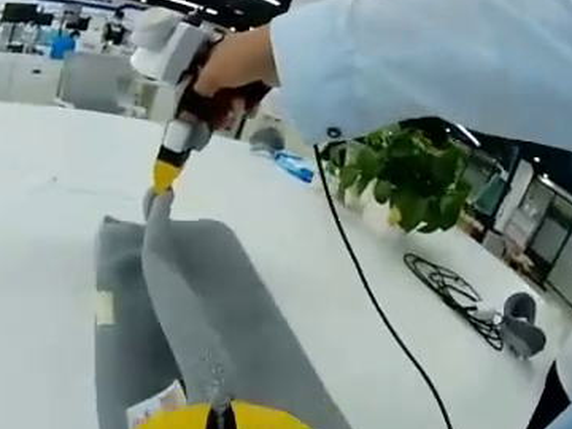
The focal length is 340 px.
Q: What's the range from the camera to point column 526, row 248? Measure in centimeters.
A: About 457 cm
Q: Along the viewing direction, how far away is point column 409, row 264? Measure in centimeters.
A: About 72 cm
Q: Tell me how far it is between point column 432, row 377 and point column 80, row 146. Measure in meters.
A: About 0.73 m
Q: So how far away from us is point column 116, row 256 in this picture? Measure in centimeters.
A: About 30 cm
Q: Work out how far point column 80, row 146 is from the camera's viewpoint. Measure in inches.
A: About 23 in
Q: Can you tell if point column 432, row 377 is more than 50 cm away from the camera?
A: No
